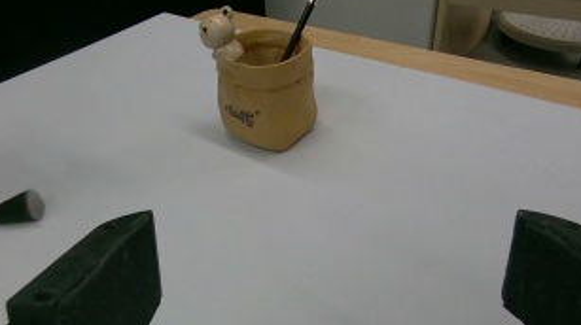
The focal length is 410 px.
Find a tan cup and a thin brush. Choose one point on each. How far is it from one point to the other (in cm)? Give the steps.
Tan cup: pixel (265, 85), depth ≈ 30.3 cm
Thin brush: pixel (19, 208), depth ≈ 29.8 cm
Difference in the image plane ≈ 20.1 cm
Depth difference = 30.3 - 29.8 = 0.5 cm
Total distance = √(difference in the image plane² + depth difference²) = √(20.1² + 0.5²) = 20.1 cm
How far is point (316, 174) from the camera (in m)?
0.318
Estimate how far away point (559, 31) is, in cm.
159.9
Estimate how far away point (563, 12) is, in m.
1.200
